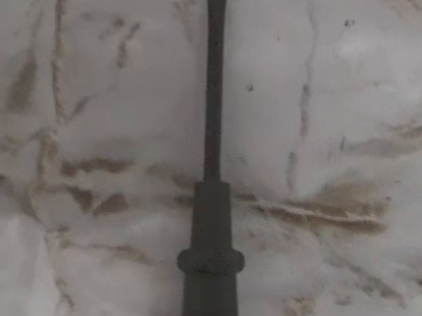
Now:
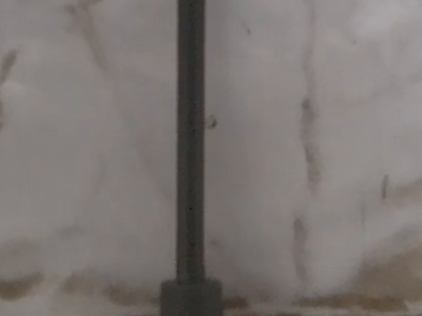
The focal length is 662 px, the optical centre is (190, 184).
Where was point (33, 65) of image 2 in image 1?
[149, 33]
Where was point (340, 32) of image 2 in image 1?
[329, 51]
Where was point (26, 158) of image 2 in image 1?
[136, 88]
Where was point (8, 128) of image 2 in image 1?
[127, 68]
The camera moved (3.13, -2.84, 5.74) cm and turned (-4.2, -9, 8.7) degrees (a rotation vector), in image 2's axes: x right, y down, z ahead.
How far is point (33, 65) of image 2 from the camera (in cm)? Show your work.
In image 1: (149, 33)
Lens distortion: small, but non-square pixels can throw off triangulation
Estimated depth ~ 9.5 cm
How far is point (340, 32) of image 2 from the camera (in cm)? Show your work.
In image 1: (329, 51)
Lens distortion: small, but non-square pixels can throw off triangulation
Estimated depth ~ 9.3 cm
